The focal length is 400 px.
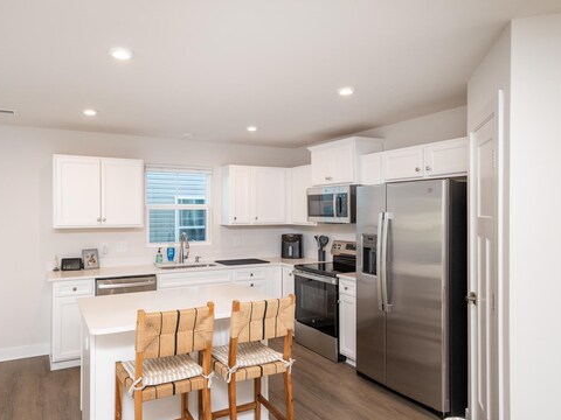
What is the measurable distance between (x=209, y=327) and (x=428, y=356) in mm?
1855

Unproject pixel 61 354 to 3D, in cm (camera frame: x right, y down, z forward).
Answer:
(-211, 139, 367)

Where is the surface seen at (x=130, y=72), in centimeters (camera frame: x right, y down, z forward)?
(-99, -90, 254)

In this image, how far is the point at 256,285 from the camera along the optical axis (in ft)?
16.0

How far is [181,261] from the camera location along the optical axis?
4.82 metres

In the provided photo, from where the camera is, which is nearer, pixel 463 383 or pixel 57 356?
pixel 463 383

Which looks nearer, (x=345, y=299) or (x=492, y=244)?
(x=492, y=244)

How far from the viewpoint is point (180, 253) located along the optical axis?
483 cm

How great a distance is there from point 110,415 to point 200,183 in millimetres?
3275

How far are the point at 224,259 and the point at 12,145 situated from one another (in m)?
2.78

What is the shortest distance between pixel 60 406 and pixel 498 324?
10.2 ft

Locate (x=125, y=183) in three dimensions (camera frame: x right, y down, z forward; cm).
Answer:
(-171, -29, 426)

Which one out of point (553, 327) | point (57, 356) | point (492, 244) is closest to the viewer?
point (553, 327)

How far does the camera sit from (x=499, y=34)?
215cm

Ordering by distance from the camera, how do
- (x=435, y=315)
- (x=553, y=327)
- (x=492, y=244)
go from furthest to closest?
(x=435, y=315), (x=492, y=244), (x=553, y=327)

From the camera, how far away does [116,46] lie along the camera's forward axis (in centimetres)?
213

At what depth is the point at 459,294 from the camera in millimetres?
3089

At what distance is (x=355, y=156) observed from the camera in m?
4.20

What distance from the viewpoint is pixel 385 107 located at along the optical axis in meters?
3.63

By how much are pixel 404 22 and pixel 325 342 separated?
10.5 ft

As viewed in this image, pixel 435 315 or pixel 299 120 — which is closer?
pixel 435 315

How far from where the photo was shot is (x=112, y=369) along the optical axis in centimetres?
227

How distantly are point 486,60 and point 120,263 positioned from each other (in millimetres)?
4007
